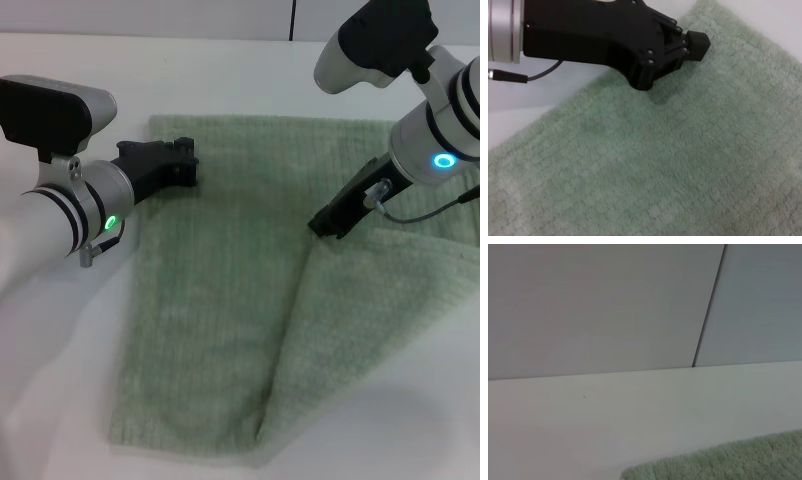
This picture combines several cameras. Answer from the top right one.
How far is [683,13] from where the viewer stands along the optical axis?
284 mm

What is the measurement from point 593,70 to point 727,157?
0.459 ft

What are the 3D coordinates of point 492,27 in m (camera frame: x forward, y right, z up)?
(0.179, -0.093, 0.055)

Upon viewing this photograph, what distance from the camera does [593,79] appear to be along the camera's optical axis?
0.27 meters

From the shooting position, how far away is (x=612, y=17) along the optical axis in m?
0.21

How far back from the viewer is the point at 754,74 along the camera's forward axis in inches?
9.74

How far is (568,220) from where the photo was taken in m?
0.21

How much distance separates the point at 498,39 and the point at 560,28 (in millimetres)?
37

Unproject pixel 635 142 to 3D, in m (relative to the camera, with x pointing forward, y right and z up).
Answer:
(0.233, -0.010, -0.019)

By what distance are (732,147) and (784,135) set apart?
40 mm

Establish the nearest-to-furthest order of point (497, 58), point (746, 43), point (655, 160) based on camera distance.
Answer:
point (497, 58)
point (655, 160)
point (746, 43)

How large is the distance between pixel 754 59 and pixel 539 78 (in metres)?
0.19

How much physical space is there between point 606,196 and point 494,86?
15.1 cm

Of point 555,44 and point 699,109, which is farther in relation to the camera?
point 699,109

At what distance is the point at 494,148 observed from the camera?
243 millimetres

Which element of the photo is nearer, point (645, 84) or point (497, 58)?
point (497, 58)

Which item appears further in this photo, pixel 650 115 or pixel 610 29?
pixel 650 115

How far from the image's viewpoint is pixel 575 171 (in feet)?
0.75

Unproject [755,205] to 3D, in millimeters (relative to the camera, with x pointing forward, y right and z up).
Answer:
(206, 73, -59)

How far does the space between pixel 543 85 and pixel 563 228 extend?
12.7cm

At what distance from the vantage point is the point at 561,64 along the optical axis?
27.8cm

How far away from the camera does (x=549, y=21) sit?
192 millimetres

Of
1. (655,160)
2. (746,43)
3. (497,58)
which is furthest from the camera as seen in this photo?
(746,43)
